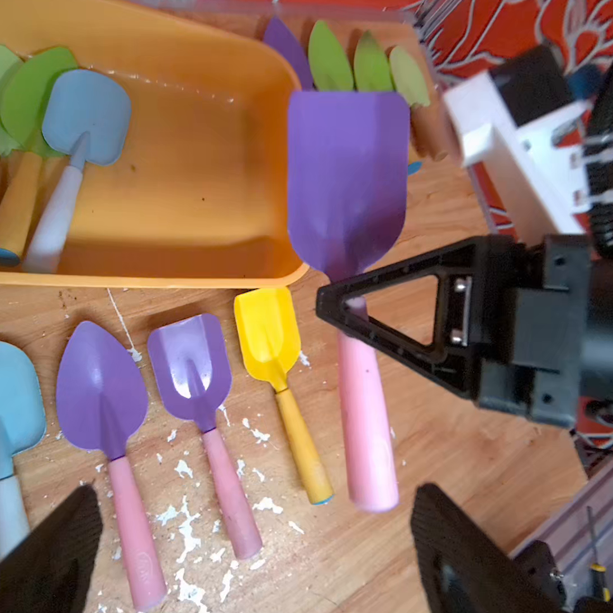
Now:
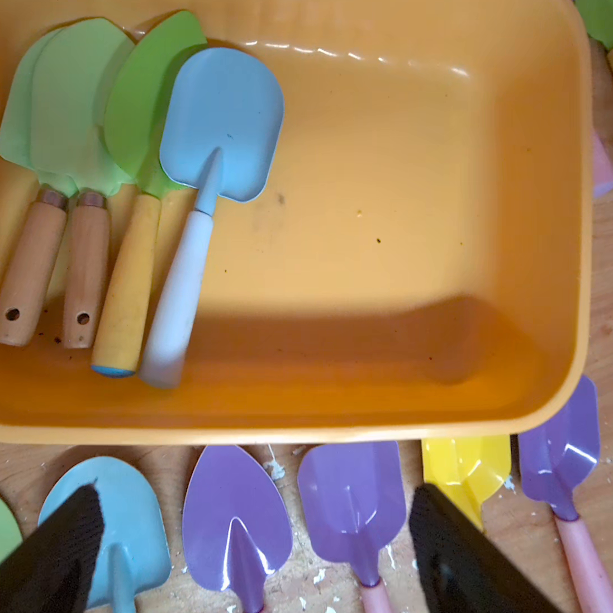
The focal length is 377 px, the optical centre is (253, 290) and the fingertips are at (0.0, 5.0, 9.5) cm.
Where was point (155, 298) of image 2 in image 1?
[38, 214]
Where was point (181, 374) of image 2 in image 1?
[57, 265]
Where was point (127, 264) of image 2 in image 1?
[16, 188]
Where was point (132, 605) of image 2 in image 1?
[9, 462]
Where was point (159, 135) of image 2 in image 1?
[42, 119]
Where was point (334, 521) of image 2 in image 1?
[180, 386]
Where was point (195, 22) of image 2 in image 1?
[69, 54]
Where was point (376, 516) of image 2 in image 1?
[210, 378]
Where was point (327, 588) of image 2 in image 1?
[178, 445]
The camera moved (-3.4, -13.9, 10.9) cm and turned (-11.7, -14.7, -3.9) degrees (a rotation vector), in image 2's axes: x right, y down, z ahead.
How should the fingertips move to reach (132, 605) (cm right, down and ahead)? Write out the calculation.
In image 1: (9, 462)
Lens distortion: small
With the camera's turn undone = (9, 462) rotated by (11.7, 14.7, 3.9) degrees = (132, 351)
Shift in y = 351 - 605 = -254 px
Pixels from centre = 351 - 290 = 61 px
Depth = (focal length * move down - pixels from centre * move ahead) / shift = (377 * (-13.9) - 61 * 10.9) / (-254) = (-5240.3 - 664.9) / (-254) = -5905.2 / (-254) = 23.2 cm
Right of the camera ~ -7.5 cm
Down from the camera ~ 18.2 cm
Offset = (right, down, depth) - fingertips = (-7.5, 18.2, 23.2) - (0.0, 5.0, 9.5) = (-7.5, 13.2, 13.7) cm
Between the fingers? no
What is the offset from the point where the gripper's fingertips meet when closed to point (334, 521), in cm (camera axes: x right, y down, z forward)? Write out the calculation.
In image 1: (180, 386)
Lens distortion: small
With the camera's turn undone = (180, 386) rotated by (11.7, 14.7, 3.9) degrees = (275, 304)
Shift in y = 304 - 521 = -217 px
Pixels from centre = 304 - 290 = 14 px
Depth = (focal length * move down - pixels from centre * move ahead) / shift = (377 * (-13.9) - 14 * 10.9) / (-217) = (-5240.3 - 152.6) / (-217) = -5392.9 / (-217) = 24.9 cm
Right of the camera ~ 5.4 cm
Down from the camera ~ 14.4 cm
Offset = (right, down, depth) - fingertips = (5.4, 14.4, 24.9) - (0.0, 5.0, 9.5) = (5.4, 9.4, 15.4) cm
Between the fingers? no
